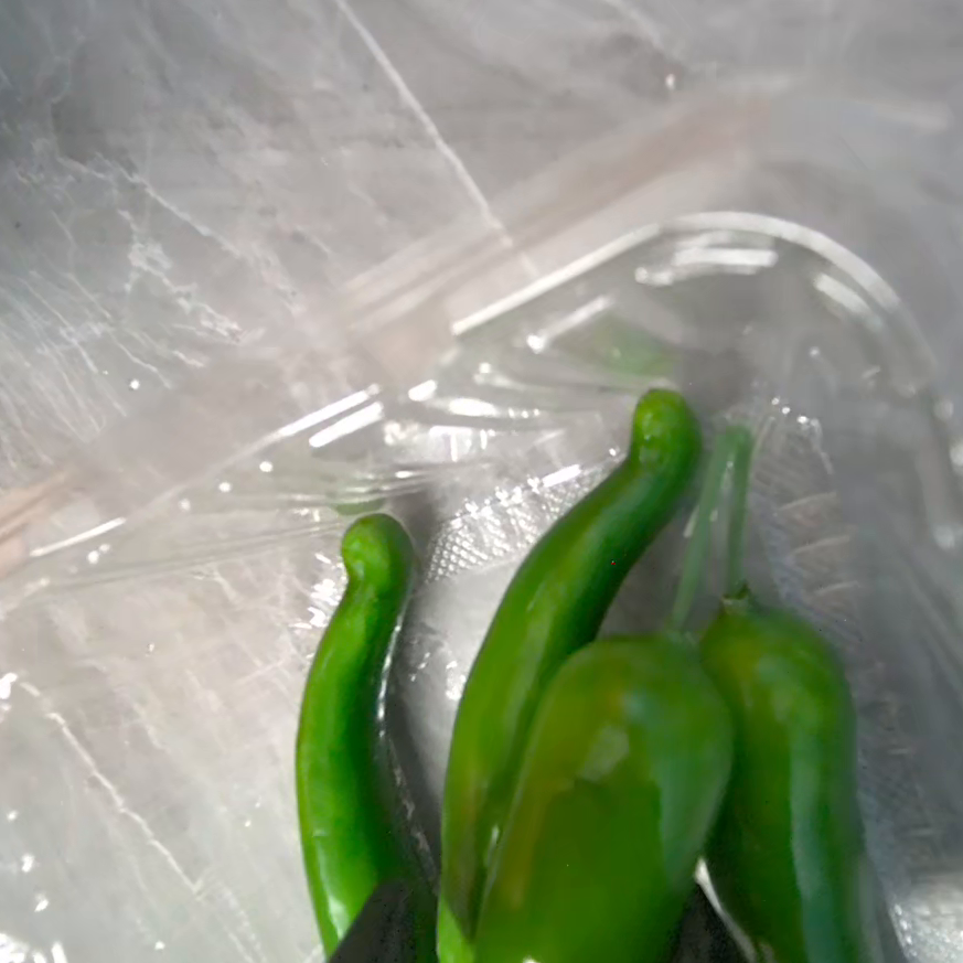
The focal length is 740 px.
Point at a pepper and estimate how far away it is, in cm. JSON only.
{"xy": [628, 755], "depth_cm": 8.4}
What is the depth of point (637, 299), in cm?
11.1
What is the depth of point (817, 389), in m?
0.103
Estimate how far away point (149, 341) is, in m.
0.150
